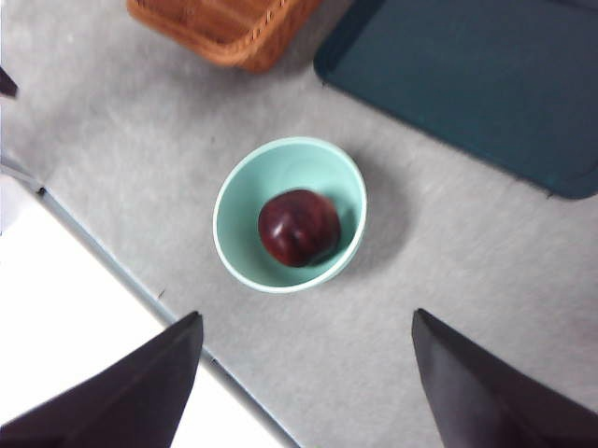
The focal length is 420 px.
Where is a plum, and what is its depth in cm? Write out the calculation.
Pixel: (297, 221)
Opposite edges: (262, 240), (336, 215)
Size in pixels = √((336 - 262)² + (240 - 215)²) = 78 px
Physical size ≈ 5.9 cm
Distance from the camera = focal length × physical size / size in pixels = 420 × 5.9 / 78 = 31.8 cm
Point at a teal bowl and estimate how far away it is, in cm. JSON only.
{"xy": [295, 162], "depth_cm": 33.3}
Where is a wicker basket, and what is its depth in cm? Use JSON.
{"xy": [217, 27], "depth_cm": 45.7}
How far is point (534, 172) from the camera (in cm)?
30.9
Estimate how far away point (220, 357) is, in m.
0.349
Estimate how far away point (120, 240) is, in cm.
42.3
